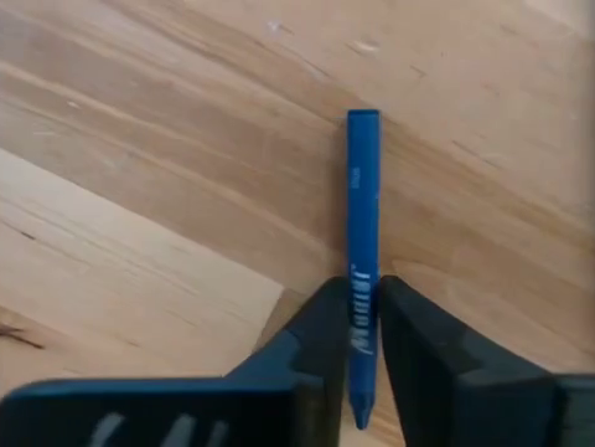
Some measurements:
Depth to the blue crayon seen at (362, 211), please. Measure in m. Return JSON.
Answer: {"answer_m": 0.094}
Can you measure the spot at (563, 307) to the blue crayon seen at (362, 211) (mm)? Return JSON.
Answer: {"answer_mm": 61}
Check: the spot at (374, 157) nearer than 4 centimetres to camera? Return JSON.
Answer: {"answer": false}
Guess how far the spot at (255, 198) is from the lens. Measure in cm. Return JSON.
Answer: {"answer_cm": 10.2}
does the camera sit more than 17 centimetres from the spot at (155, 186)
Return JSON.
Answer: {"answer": false}
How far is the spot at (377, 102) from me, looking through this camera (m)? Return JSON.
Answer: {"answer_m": 0.093}
